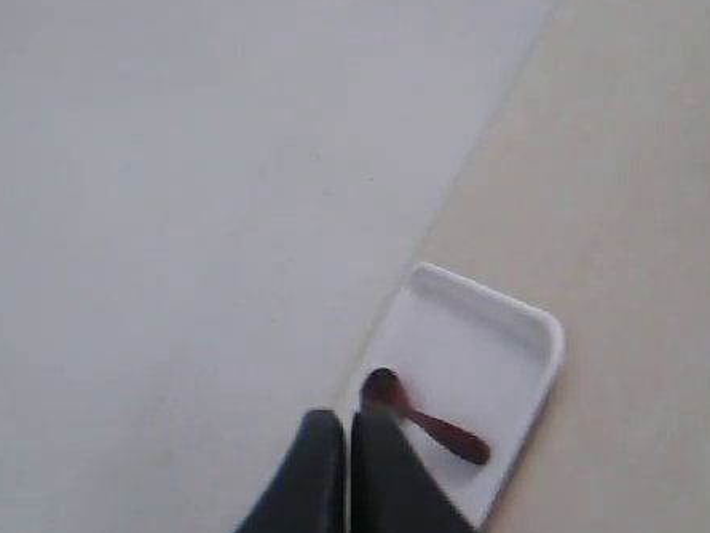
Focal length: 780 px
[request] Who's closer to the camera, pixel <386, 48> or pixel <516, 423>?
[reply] pixel <516, 423>
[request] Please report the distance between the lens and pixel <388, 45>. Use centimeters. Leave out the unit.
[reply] 64.4
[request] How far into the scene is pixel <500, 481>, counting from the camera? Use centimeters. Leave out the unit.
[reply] 43.5
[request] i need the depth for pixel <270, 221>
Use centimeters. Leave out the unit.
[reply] 66.9
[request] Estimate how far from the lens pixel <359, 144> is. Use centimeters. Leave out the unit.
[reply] 66.6
